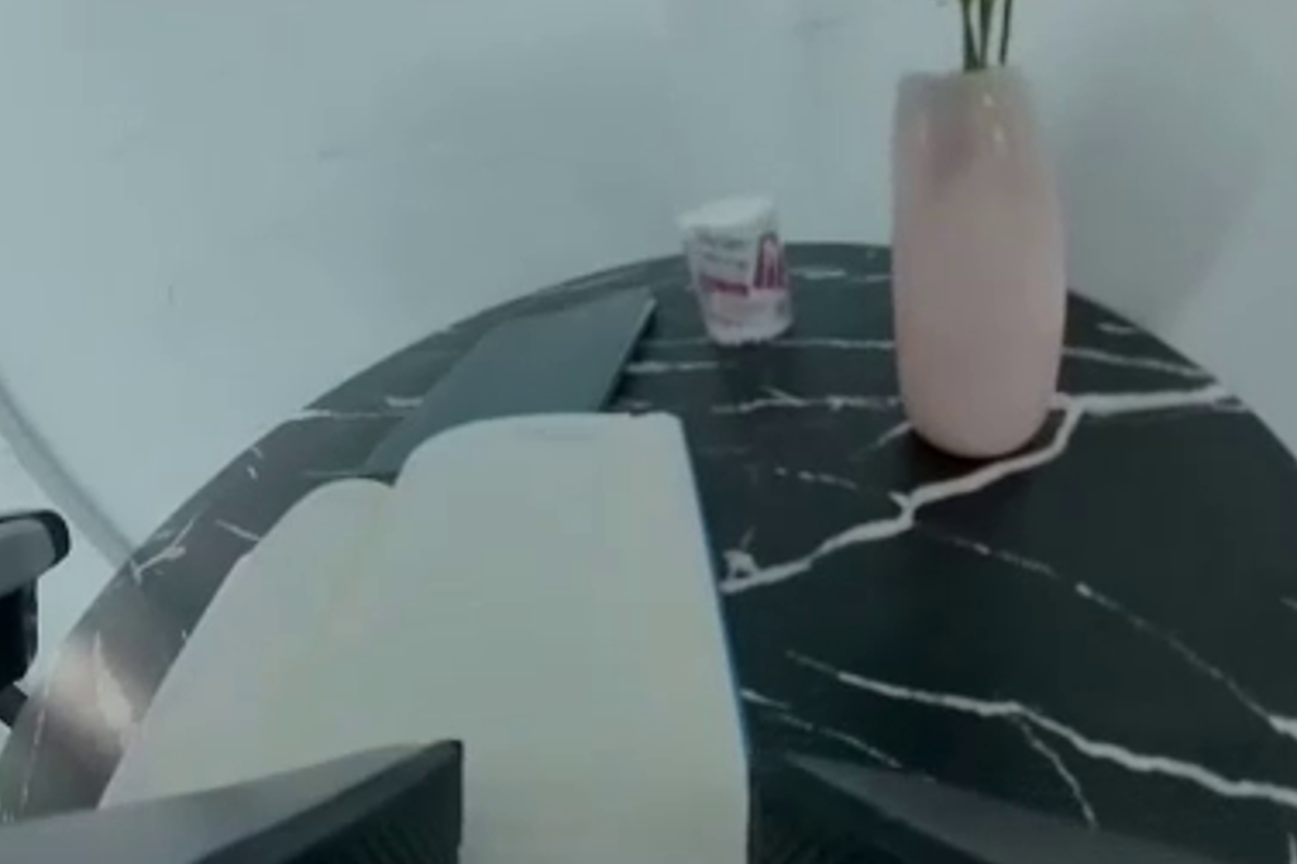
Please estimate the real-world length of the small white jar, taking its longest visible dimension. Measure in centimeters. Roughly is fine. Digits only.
8

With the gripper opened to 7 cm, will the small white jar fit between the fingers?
yes

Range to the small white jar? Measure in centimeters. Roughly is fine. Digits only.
26

